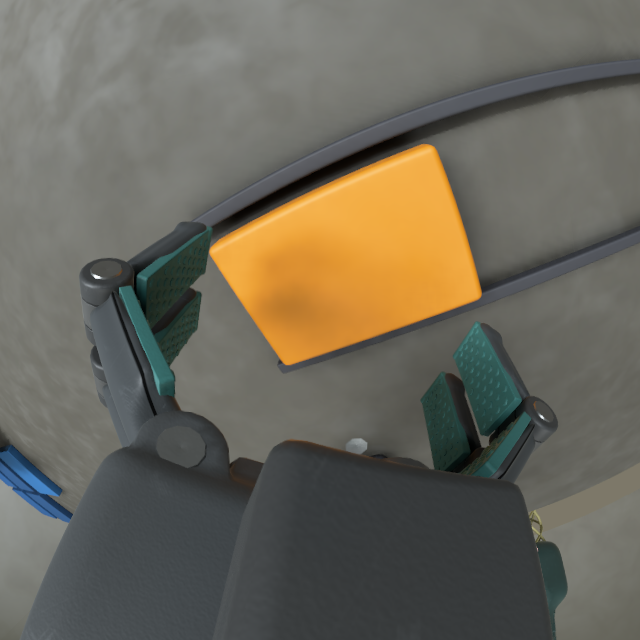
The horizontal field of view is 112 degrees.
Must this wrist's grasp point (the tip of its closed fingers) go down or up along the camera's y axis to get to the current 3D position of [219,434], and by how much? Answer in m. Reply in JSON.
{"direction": "down", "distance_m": 0.017}

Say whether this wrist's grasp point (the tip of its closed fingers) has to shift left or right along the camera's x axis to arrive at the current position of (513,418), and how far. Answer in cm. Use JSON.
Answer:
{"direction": "right", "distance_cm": 5.9}

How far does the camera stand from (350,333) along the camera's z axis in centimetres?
19.0

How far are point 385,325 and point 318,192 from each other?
0.083 meters

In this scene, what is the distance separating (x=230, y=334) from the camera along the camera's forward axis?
0.238 m

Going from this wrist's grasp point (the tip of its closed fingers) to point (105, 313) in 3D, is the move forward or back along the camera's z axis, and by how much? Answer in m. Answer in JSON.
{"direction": "back", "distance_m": 0.067}

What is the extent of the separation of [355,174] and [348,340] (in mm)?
94

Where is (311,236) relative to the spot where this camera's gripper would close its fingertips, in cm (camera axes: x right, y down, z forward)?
(-0.9, -4.4, 2.4)

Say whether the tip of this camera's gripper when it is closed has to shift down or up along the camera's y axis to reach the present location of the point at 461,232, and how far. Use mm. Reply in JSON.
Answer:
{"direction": "up", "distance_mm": 46}

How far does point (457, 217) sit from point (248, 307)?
0.124 meters

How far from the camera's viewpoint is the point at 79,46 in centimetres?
12.2

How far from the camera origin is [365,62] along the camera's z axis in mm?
134

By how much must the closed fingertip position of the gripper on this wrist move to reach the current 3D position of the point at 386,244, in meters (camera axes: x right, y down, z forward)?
(0.029, -0.040, 0.022)

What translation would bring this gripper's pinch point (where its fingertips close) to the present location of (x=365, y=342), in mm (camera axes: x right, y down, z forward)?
(26, 13, 80)

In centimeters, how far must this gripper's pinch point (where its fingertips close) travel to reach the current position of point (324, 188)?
6.6

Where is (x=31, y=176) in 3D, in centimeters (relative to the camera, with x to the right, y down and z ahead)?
(-23.2, -11.6, 17.4)

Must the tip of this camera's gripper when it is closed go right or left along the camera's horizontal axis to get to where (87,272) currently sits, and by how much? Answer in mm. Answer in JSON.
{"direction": "left", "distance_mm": 66}

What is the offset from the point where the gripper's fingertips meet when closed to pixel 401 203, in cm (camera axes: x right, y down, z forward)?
(3.4, -5.7, 1.0)

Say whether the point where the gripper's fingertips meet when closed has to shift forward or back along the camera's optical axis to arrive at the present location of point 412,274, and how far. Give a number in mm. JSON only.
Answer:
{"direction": "forward", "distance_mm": 30}

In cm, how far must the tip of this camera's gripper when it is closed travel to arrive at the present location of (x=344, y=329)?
5.4
